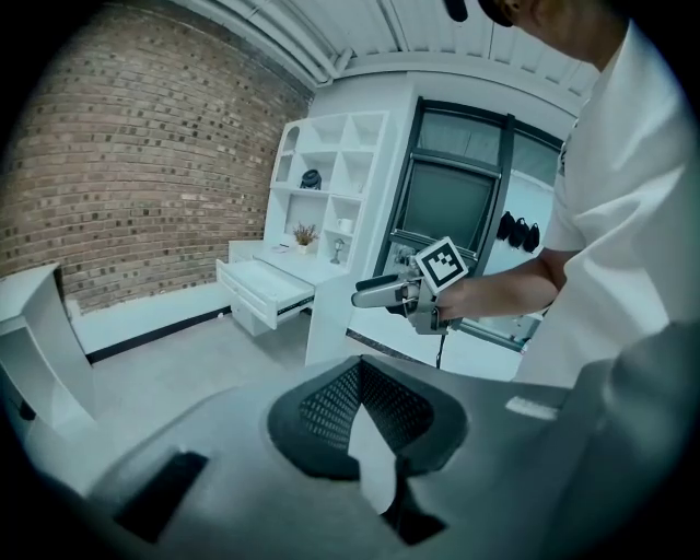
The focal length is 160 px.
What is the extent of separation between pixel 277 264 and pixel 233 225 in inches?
30.80

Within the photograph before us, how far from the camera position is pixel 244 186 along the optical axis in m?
1.224

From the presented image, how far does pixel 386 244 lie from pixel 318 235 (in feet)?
2.153

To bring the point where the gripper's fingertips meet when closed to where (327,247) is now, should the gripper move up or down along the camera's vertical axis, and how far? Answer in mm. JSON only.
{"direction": "up", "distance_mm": 283}

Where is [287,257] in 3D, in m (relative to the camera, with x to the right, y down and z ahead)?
(-0.485, -0.144, 1.155)

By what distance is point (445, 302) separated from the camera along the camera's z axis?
25.0cm

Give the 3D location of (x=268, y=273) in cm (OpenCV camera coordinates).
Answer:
(-58.2, -2.2, 106.0)

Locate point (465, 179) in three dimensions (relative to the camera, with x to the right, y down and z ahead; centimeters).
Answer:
(103.7, -90.3, 122.6)

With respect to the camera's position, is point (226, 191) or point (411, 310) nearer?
point (411, 310)

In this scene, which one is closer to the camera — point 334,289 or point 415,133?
point 334,289

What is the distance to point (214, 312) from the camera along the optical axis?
1306 millimetres

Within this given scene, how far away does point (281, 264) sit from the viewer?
1.008 metres

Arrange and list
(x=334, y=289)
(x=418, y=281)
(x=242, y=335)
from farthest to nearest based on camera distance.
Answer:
1. (x=242, y=335)
2. (x=334, y=289)
3. (x=418, y=281)

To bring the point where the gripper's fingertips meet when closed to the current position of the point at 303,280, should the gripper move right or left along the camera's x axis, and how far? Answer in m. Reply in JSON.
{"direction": "left", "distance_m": 0.279}

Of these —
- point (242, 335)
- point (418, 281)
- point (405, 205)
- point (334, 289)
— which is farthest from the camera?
point (405, 205)

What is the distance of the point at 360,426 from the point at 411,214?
179.2 centimetres

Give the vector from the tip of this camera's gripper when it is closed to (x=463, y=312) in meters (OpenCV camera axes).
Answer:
(0.181, 0.007, 0.141)

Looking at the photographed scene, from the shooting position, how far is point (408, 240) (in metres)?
1.500

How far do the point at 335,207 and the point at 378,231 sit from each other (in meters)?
0.429

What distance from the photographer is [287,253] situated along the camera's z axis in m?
1.246

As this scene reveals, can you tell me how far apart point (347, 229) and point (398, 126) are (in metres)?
0.954

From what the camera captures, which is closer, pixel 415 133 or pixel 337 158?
pixel 337 158

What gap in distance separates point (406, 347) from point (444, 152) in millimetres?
1856

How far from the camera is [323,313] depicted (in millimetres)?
997

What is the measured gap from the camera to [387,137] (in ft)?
3.051

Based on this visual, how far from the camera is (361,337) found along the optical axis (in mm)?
1594

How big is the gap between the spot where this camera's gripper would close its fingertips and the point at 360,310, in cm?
150.3
